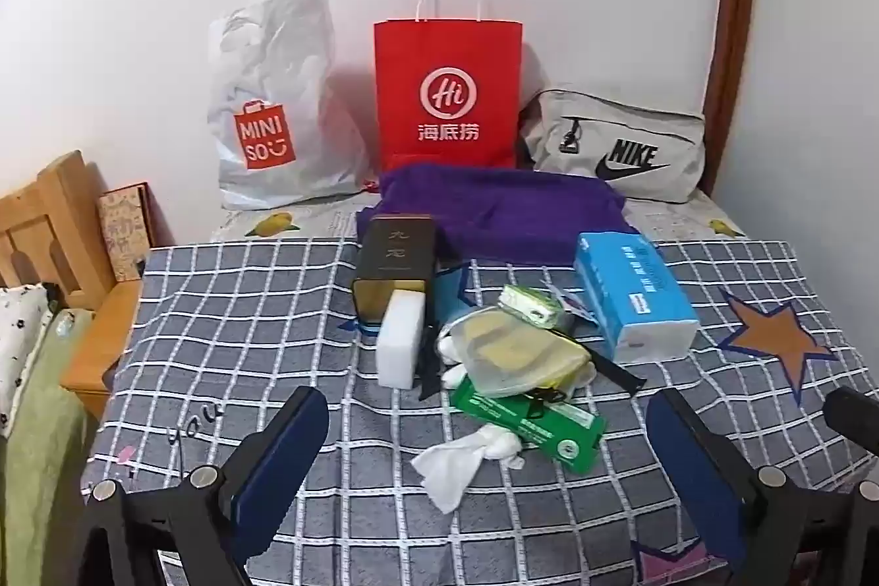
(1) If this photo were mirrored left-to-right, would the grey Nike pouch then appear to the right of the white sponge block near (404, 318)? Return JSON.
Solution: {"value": "no"}
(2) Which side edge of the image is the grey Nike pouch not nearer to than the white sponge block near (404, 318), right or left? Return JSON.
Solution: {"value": "left"}
